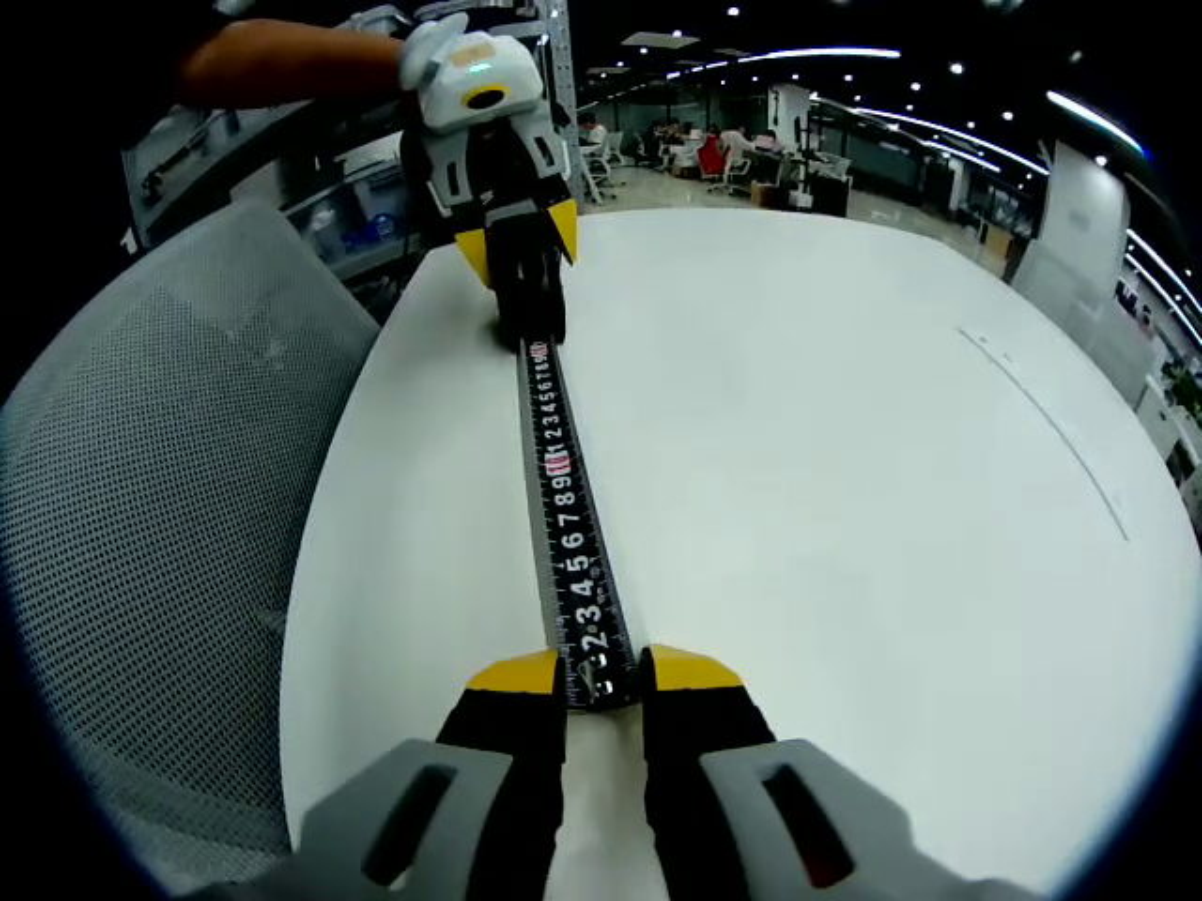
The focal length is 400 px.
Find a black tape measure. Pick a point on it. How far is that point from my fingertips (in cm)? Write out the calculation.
Where the fingertips would meet: pixel (621, 645), depth ≈ 12.5 cm
Black tape measure: pixel (583, 605), depth ≈ 13.0 cm
Ahead = object depth − fingertip depth = 13.0 − 12.5 = 0.5 cm
Right of the fingertips ≈ -1.3 cm
Down from the fingertips ≈ -1.3 cm
Straight-line distance = √(ahead² + right² + down²) = √(0.5² + (-1.3)² + (-1.3)²) = 1.9 cm
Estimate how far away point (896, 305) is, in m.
0.317
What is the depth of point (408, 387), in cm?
24.7
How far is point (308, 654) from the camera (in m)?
0.123
